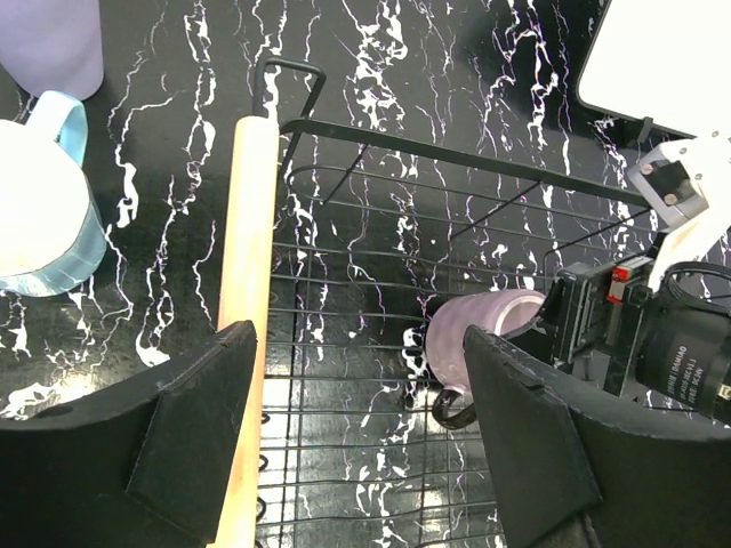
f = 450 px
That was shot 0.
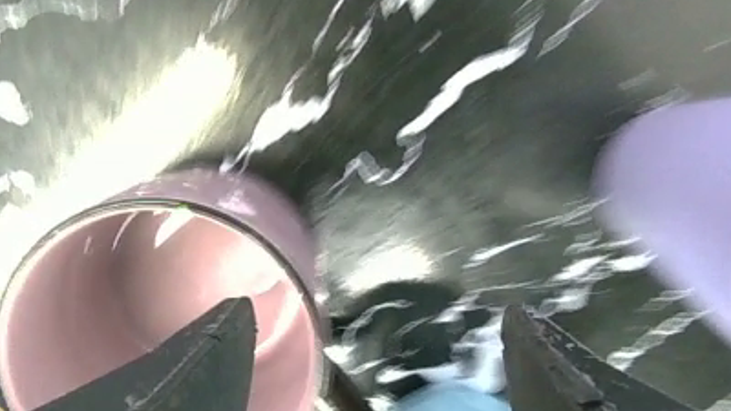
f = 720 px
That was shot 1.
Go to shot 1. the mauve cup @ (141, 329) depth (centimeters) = 28
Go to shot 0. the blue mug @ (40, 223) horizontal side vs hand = left
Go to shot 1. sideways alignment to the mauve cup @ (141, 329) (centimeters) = left: 10
